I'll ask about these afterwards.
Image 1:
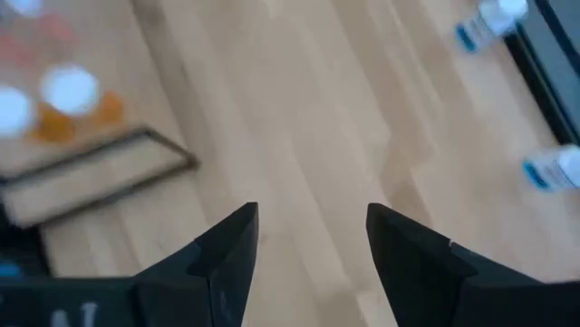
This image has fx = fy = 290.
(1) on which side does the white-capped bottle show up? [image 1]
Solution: right
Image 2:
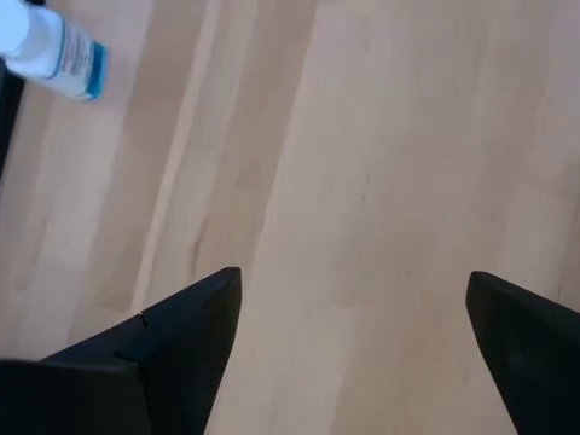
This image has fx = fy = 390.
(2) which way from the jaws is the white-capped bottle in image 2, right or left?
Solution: left
